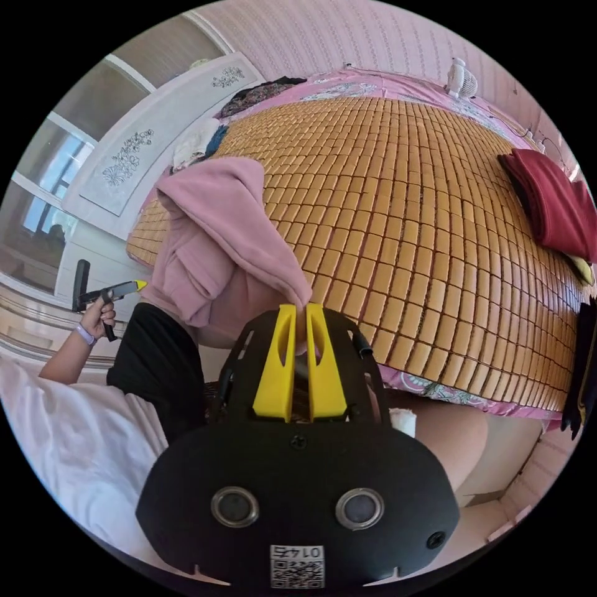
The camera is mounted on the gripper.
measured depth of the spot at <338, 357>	7.7 cm
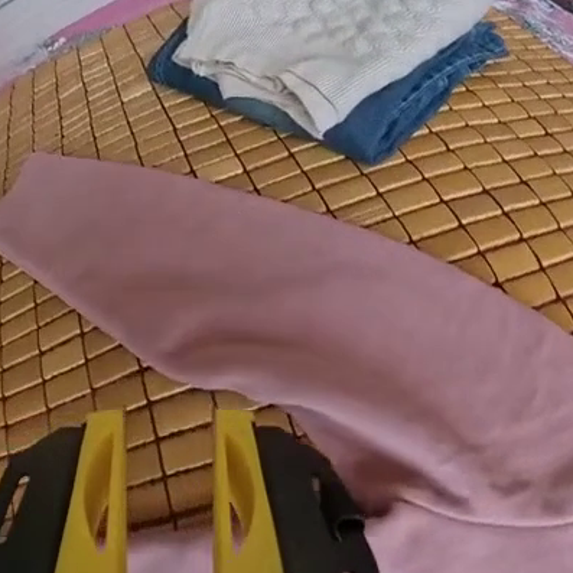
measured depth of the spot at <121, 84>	42.7 cm
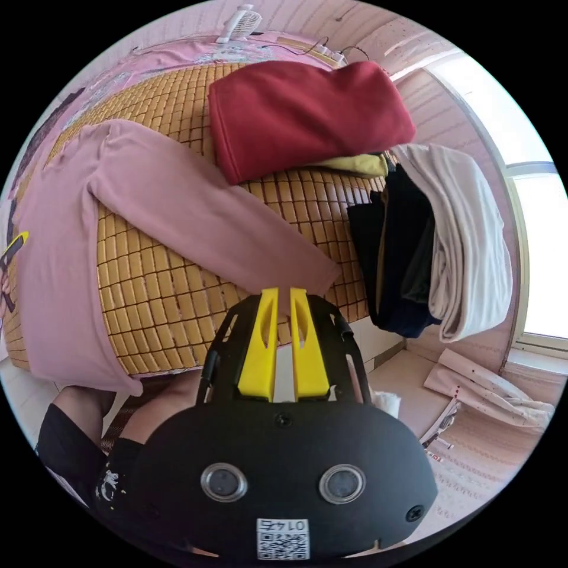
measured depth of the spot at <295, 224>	25.3 cm
